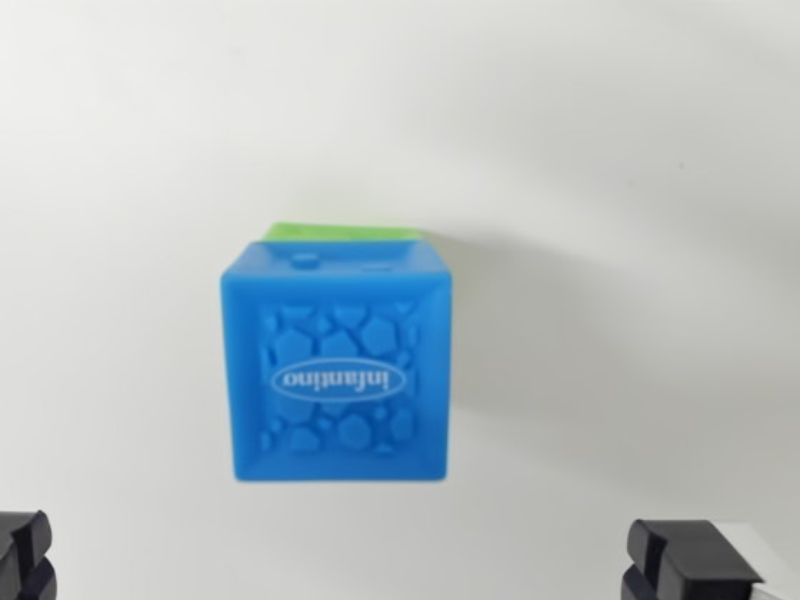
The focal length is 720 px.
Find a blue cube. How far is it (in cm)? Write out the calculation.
Location: (337, 327)
Endpoints: (227, 360), (449, 360)
Size in the image = 449 − 227 = 222 px
True size ≈ 5.2 cm
Depth = focal length × true size ÷ size in the image = 720 × 5.2 ÷ 222 = 16.9 cm
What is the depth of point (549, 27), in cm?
24.4
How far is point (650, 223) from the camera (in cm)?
26.4
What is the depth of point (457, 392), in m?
0.282
